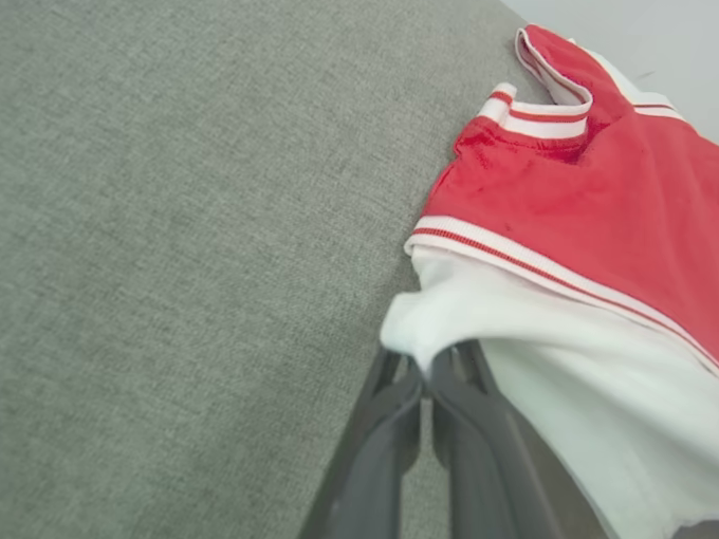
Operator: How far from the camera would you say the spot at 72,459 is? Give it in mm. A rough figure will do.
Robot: 125
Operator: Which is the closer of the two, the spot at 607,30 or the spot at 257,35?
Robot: spot at 257,35
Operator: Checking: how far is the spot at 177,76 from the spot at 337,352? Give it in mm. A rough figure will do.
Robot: 105
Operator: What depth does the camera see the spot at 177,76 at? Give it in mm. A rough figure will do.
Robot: 177
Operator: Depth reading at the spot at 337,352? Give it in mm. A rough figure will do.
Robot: 153
